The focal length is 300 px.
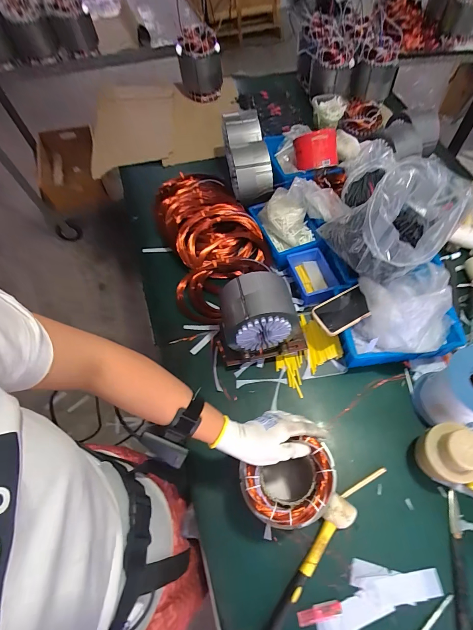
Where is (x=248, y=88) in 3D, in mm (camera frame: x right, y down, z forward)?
(81, -991, 1541)

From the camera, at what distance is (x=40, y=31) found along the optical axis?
154.0cm

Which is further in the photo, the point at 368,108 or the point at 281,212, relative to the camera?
the point at 368,108

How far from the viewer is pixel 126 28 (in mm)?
1649

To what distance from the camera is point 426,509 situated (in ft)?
1.696

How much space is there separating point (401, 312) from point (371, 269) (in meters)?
0.131

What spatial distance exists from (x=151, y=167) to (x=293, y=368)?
92.1 cm

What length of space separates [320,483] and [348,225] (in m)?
0.581

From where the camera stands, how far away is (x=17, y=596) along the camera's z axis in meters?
0.183

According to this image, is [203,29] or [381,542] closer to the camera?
[381,542]

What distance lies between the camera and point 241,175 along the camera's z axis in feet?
3.114

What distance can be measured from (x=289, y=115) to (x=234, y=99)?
255 mm

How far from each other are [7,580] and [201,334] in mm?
614

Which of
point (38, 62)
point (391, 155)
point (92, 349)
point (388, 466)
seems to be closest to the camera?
point (92, 349)

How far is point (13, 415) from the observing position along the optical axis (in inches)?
9.68

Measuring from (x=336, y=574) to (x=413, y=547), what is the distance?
0.162m

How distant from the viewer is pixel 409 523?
509 millimetres

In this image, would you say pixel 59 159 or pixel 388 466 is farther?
pixel 59 159

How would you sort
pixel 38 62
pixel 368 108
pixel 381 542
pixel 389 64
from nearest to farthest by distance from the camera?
pixel 381 542 → pixel 368 108 → pixel 389 64 → pixel 38 62

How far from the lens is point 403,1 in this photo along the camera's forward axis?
168.0 centimetres

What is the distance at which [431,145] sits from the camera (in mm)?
1027

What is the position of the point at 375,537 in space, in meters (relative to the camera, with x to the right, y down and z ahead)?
(0.281, 0.450, 0.506)

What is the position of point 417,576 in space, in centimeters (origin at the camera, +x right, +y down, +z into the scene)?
(34.4, 49.7, 45.6)
